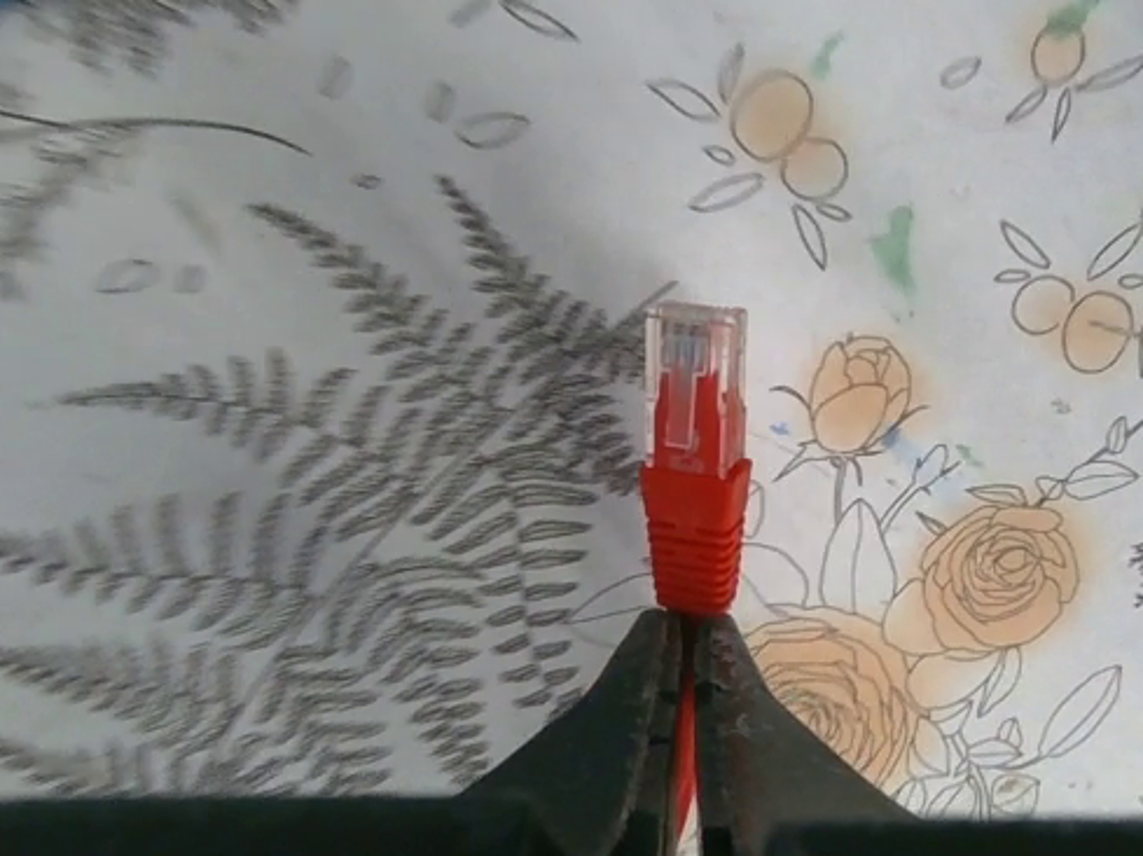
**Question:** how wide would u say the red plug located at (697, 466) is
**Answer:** 13 mm

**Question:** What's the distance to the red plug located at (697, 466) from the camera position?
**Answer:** 131 mm

